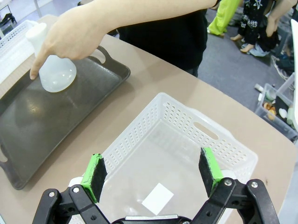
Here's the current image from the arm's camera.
how far away is the open basket located at <233, 154> from the camera in this shot
A: 11.2 in
B: 5.5 in
C: 2.7 in
D: 1.3 in
A

Please compare the spot at pixel <154, 57> and the spot at pixel <168, 111> and say which is nearer to the camera.
A: the spot at pixel <168, 111>
B: the spot at pixel <154, 57>
A

Estimate the camera's range to the spot at pixel <182, 128>.
A: 13.2 in
B: 27.0 in
A

How far is the spot at pixel <19, 60> from me, looking through this camera?
A: 17.9 in
B: 28.5 in
A

The spot at pixel <220, 38> — depth?
A: 73.0 in
B: 47.2 in
C: 113.0 in
A

